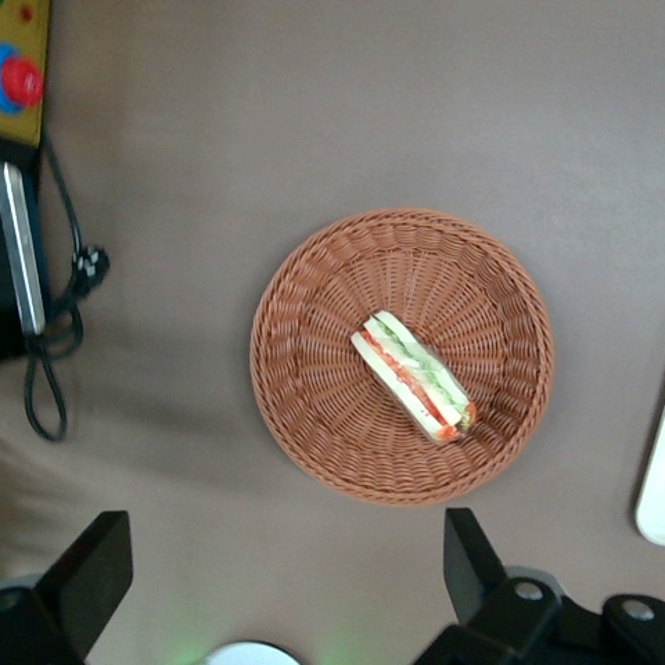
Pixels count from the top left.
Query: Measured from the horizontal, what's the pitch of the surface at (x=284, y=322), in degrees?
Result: 60 degrees
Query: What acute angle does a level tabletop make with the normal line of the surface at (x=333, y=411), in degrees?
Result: 87 degrees
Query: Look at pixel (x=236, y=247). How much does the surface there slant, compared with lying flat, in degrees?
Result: 0 degrees
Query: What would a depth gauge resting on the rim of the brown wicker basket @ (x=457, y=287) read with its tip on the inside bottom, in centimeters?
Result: 4 centimeters
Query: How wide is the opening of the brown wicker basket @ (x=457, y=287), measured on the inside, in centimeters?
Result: 27 centimeters
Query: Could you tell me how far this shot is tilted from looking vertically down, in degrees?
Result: 11 degrees
